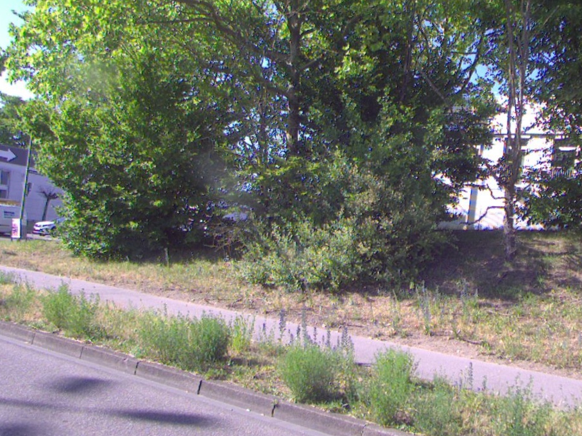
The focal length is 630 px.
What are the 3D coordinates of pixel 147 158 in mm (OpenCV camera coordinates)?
(-3354, -1326, 15726)

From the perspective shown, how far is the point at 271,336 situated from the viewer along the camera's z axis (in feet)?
31.1

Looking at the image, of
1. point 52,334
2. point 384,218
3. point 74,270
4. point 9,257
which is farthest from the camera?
point 9,257

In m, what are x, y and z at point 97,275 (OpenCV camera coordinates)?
(-4.41, 1.30, 15.23)

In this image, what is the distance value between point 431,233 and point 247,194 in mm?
4071

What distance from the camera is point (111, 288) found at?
13941mm

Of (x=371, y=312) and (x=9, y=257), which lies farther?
(x=9, y=257)

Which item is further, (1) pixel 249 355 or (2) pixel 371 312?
(2) pixel 371 312

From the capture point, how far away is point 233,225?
17281mm

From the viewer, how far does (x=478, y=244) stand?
14.0 meters

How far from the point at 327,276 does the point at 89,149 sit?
689 cm

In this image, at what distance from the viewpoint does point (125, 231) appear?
1658 centimetres

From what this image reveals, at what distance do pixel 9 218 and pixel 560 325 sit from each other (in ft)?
120

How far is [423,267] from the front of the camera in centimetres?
1304

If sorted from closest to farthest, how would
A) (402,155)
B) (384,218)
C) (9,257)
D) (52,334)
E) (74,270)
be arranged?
(52,334)
(384,218)
(402,155)
(74,270)
(9,257)

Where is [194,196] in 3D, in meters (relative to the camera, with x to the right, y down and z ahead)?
(-2.30, -0.49, 16.01)

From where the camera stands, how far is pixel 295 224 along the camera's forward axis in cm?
1409

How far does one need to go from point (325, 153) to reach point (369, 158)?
2.70 m

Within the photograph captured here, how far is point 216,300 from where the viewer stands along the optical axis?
12.8m

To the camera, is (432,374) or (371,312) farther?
(371,312)

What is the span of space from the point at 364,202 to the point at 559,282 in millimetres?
4114

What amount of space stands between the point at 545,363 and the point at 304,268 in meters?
5.37

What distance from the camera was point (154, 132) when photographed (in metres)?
16.1
